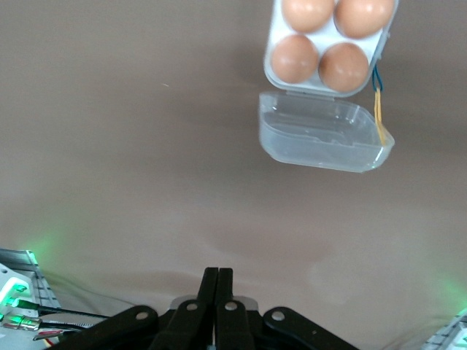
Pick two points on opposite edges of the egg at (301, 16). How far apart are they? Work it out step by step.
Real size ≈ 3.9 cm
Endpoints: (283, 16), (330, 16)
Size in pixels = 330 - 283 = 47 px
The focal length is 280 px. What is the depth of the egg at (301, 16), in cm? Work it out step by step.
Depth = focal length * real size / size in pixels = 280 * 3.9 / 47 = 23.2 cm
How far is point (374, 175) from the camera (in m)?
0.38
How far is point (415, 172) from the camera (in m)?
0.37
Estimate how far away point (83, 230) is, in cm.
46.5
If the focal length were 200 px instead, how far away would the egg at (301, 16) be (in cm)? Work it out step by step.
Depth = focal length * real size / size in pixels = 200 * 3.9 / 47 = 16.6 cm
